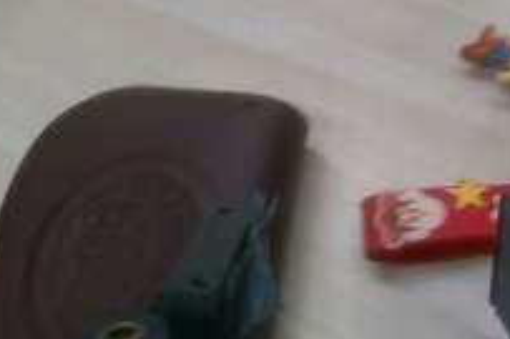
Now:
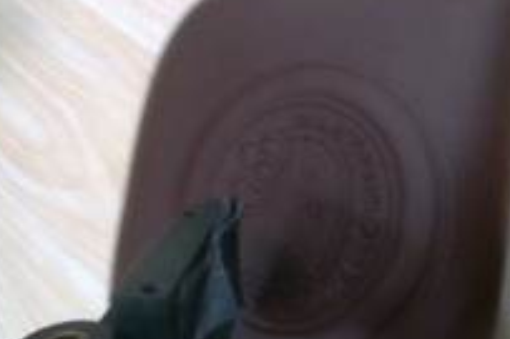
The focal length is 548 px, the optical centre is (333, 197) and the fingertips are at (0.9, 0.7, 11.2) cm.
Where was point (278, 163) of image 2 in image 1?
[114, 223]
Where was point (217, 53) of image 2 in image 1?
[71, 148]
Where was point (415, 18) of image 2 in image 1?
[215, 124]
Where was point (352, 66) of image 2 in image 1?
[172, 155]
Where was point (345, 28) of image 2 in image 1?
[168, 130]
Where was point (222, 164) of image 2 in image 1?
[69, 227]
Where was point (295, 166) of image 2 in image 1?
[126, 225]
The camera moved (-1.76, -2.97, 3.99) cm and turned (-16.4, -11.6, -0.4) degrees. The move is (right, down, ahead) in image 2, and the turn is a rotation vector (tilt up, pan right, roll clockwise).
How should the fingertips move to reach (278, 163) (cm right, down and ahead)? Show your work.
Same point in image 1: (114, 223)
Lens distortion: small
With the camera's turn undone = (114, 223) rotated by (16.4, 11.6, 0.4) degrees = (231, 65)
Shift in y = 65 - 163 = -98 px
Pixels from centre = 65 - 197 = -132 px
Depth = (focal length * move down - pixels from centre * move ahead) / shift = (548 * (-2.97) - (-132) * 3.99) / (-98) = (-1627.56 - (-526.68)) / (-98) = -1100.88 / (-98) = 11.2 cm
Right of the camera = (x - centre x) * depth / focal length = (278 - 333) * 11.2 / 548 = -1.1 cm
Down from the camera = (y - centre y) * depth / focal length = (163 - 197) * 11.2 / 548 = -0.7 cm
From the fingertips = (right, down, depth) - fingertips = (-1.1, -0.7, 11.2) - (0.9, 0.7, 11.2) = (-2.0, -1.4, 0.0) cm
Would closing now pinch that exact spot? maybe
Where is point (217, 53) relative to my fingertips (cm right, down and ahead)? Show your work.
Same point in image 1: (71, 148)
Lens distortion: small
With the camera's turn undone = (71, 148) rotated by (16.4, 11.6, 0.4) degrees = (186, -11)
Shift in y = -11 - 53 = -64 px
Pixels from centre = -11 - 197 = -208 px
Depth = (focal length * move down - pixels from centre * move ahead) / shift = (548 * (-2.97) - (-208) * 3.99) / (-64) = (-1627.56 - (-829.92)) / (-64) = -797.64 / (-64) = 12.5 cm
Right of the camera = (x - centre x) * depth / focal length = (217 - 333) * 12.5 / 548 = -2.6 cm
Down from the camera = (y - centre y) * depth / focal length = (53 - 197) * 12.5 / 548 = -3.3 cm
From the fingertips = (right, down, depth) - fingertips = (-2.6, -3.3, 12.5) - (0.9, 0.7, 11.2) = (-3.5, -4.0, 1.3) cm
Would closing now pinch that exact spot? no
